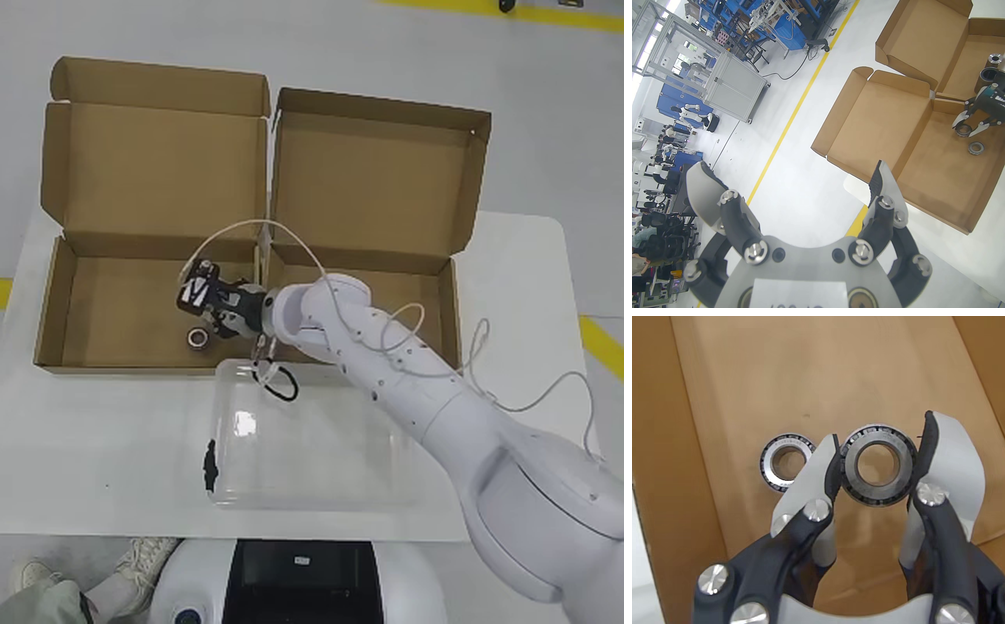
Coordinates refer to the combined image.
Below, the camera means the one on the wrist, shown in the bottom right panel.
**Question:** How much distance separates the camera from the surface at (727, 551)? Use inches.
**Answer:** about 7.4 inches

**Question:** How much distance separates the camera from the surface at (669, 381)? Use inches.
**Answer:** about 7.1 inches

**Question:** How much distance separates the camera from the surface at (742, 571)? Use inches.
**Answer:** about 3.3 inches

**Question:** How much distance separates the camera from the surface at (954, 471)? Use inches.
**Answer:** about 3.4 inches

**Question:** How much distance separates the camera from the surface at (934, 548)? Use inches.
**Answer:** about 2.9 inches

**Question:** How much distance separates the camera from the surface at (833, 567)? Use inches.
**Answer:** about 7.0 inches

